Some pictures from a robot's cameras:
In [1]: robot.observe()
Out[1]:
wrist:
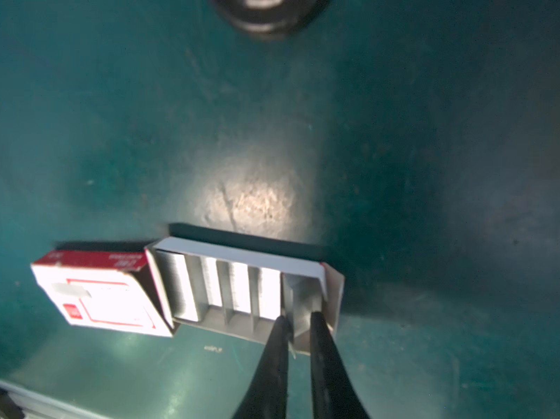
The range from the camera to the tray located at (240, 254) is 0.096m.
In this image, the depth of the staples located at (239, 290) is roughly 0.104m.
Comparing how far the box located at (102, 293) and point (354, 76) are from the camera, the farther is the box located at (102, 293).
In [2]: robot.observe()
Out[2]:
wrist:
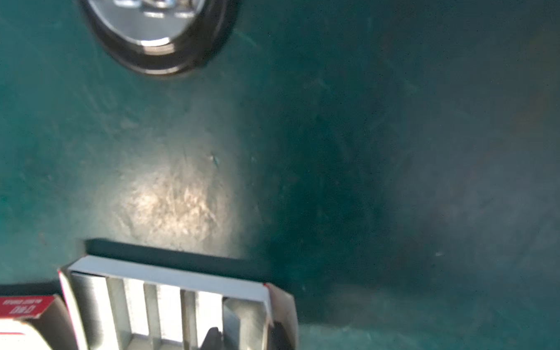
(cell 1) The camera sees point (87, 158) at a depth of 0.099m.
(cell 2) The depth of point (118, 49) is 0.062m.
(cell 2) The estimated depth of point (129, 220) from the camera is 0.087m.
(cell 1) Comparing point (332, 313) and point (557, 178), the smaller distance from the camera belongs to point (557, 178).
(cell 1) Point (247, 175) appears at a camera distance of 0.083m.
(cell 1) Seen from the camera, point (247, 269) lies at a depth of 0.096m.
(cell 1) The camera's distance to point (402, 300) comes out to 0.089m.
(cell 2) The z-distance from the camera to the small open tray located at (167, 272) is 0.092m.
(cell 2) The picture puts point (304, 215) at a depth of 0.085m.
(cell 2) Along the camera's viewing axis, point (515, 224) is 0.084m out.
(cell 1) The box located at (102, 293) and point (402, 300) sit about 0.132m from each other.
